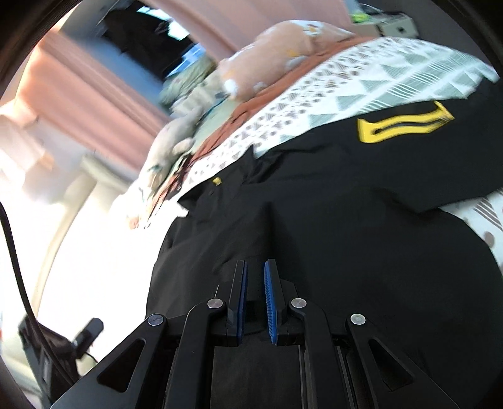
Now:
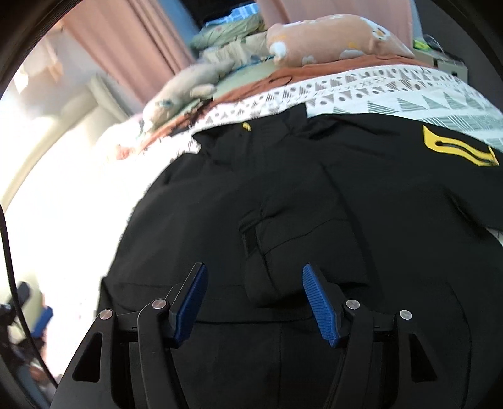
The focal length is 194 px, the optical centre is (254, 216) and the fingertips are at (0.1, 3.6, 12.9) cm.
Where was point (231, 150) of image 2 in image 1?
[207, 208]
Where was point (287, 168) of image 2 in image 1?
[243, 216]
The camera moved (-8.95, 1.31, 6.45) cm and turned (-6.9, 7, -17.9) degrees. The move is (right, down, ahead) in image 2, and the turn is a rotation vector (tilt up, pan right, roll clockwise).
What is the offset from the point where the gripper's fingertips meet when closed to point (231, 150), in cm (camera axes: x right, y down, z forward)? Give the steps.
Match in image 1: (207, 208)
Lens distortion: small
With the camera's turn undone = (207, 208) rotated by (6.9, -7, 17.9) degrees = (189, 165)
Disparity in x = 189 − 231 = -42 px
Pixels from centre = 189 − 254 = -65 px
Depth = (focal length × move right − pixels from centre × move ahead) / disparity = (194 × (-8.95) − (-65) × 6.45) / (-42) = (-1736.3 − (-419.25)) / (-42) = -1317.05 / (-42) = 31.4 cm
Right of the camera ≈ -4.0 cm
Down from the camera ≈ -11.2 cm
From the fingertips = (right, down, depth) − fingertips = (-4.0, -11.2, 31.4) − (0.1, 3.6, 12.9) = (-4.1, -14.8, 18.5) cm
Between the fingers? no
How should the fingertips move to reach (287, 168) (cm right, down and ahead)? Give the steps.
Match in image 1: (243, 216)
Lens distortion: small
With the camera's turn undone = (243, 216) rotated by (6.9, -7, 17.9) degrees = (223, 185)
Disparity in x = 223 − 287 = -64 px
Pixels from centre = 223 − 254 = -31 px
Depth = (focal length × move right − pixels from centre × move ahead) / disparity = (194 × (-8.95) − (-31) × 6.45) / (-64) = (-1736.3 − (-199.95)) / (-64) = -1536.35 / (-64) = 24.0 cm
Right of the camera ≈ 4.2 cm
Down from the camera ≈ -6.1 cm
From the fingertips = (right, down, depth) − fingertips = (4.2, -6.1, 24.0) − (0.1, 3.6, 12.9) = (4.1, -9.7, 11.1) cm
Between the fingers? no
